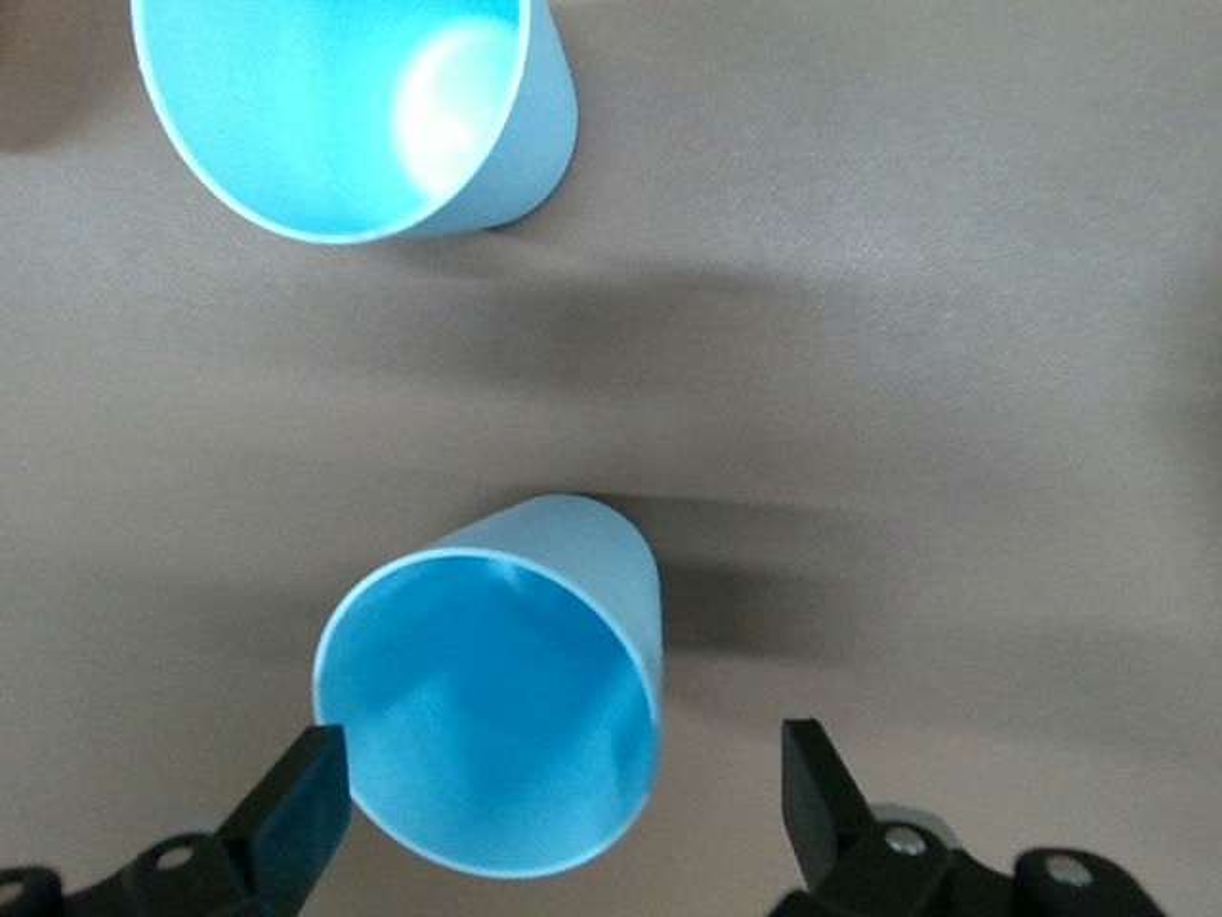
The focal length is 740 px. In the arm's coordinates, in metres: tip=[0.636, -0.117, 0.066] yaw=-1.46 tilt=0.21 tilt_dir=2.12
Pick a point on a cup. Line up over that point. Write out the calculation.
Cup: pixel (489, 663)
Spot straight below the gripper: (622, 604)
Error right in the picture ≈ -0.034 m
Error up in the picture ≈ -0.009 m
Picture right, in the arm's axes = (cos(yaw), sin(yaw)) = (cos(-1.46), sin(-1.46)) = (0.111, -0.994)
Picture up, in the arm's axes = (-sin(yaw), cos(yaw)) = (0.994, 0.111)
Move = error right × picture right + error up × picture up = -0.034 × (0.111, -0.994) + (-0.009) × (0.994, 0.111) = (-0.013, 0.033) m
Goal = tip + move = (0.636, -0.117) + (-0.013, 0.033) = (0.623, -0.084) m
Length of the move = √((-0.013)² + 0.033²) = 0.035 m
Already lined up (within 0.02 m)? 0.035 ≥ 0.02, so no
